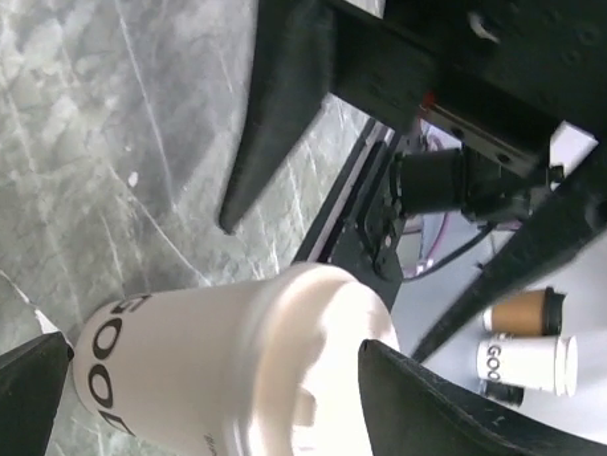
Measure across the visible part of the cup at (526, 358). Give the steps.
True size ≈ 7.5 cm
Opposite edges: (526, 388), (527, 339)
Apparent size = √((527 − 526)² + (388 − 339)²) = 49 px
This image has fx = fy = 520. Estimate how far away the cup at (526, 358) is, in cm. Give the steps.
Distance = focal length × true size ÷ apparent size = 520 × 7.5 ÷ 49 = 79.6 cm
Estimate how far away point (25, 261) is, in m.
0.22
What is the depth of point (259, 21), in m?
0.17
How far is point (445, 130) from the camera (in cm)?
20.4
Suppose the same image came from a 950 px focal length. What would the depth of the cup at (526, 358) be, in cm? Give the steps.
Distance = focal length × true size ÷ apparent size = 950 × 7.5 ÷ 49 = 145.4 cm
